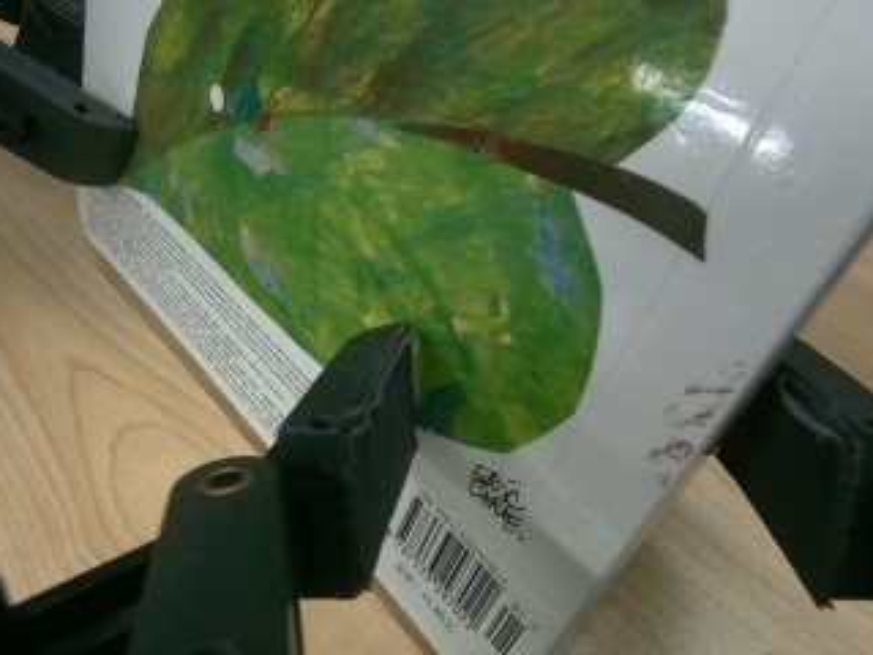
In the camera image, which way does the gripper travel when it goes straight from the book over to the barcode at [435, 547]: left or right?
left
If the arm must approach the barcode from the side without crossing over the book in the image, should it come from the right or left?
left
